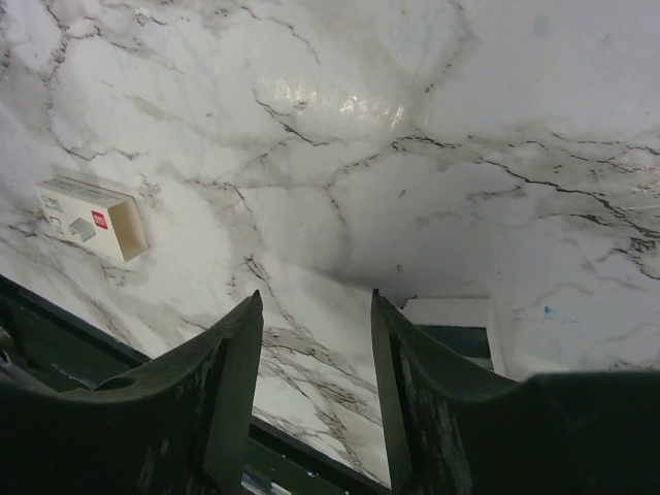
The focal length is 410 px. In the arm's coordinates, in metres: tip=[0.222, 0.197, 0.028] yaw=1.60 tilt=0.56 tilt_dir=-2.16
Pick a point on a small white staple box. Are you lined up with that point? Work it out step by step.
Small white staple box: pixel (88, 216)
Going straight down, the gripper lands at: (336, 279)
Gap right in the image: about -0.122 m
Gap up in the image: about 0.010 m
Image right, in the arm's axes = (cos(yaw), sin(yaw)) = (cos(1.60), sin(1.60)) = (-0.029, 1.000)
Image up, in the arm's axes = (-sin(yaw), cos(yaw)) = (-1.000, -0.029)
Move = gap right * image right + gap up * image up = -0.122 * (-0.029, 1.000) + 0.010 * (-1.000, -0.029) = (-0.006, -0.122) m
Target = tip + move = (0.222, 0.197) + (-0.006, -0.122) = (0.216, 0.075) m
Distance to move = sqrt((-0.006)^2 + (-0.122)^2) = 0.122 m
Lined up (within 0.02 m)? 0.122 >= 0.02, so no
